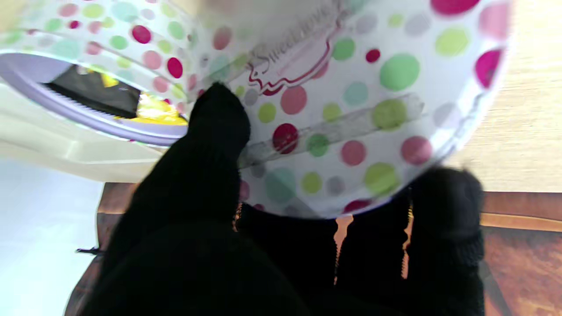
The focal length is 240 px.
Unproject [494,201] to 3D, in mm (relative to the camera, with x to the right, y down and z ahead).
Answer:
(462, 95, 532)

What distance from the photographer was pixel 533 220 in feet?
1.620

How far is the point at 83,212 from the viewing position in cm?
95.6

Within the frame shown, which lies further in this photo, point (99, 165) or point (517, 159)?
point (99, 165)

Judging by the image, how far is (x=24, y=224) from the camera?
823mm

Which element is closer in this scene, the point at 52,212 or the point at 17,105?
the point at 17,105

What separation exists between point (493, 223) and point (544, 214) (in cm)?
9.3

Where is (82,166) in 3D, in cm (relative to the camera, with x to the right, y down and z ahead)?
(-69.0, 2.4, 79.7)

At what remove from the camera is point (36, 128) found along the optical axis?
42.4 centimetres

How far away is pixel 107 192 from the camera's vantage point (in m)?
1.007

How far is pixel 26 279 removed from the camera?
0.799m

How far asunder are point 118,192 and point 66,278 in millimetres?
342

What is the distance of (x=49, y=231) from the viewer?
0.871 meters

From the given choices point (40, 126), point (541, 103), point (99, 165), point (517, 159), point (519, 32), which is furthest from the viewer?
point (99, 165)

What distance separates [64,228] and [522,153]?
1.328 metres

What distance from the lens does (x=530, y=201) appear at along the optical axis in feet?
1.650

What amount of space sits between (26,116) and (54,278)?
0.800 m

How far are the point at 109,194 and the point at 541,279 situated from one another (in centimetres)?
135.8

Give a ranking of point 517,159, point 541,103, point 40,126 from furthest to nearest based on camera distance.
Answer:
point 40,126, point 517,159, point 541,103

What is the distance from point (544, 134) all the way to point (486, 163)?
9.2 centimetres

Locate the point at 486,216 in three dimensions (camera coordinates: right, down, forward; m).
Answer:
(0.441, 0.129, 0.529)

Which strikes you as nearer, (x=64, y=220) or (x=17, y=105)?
(x=17, y=105)

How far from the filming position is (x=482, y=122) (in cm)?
24.7
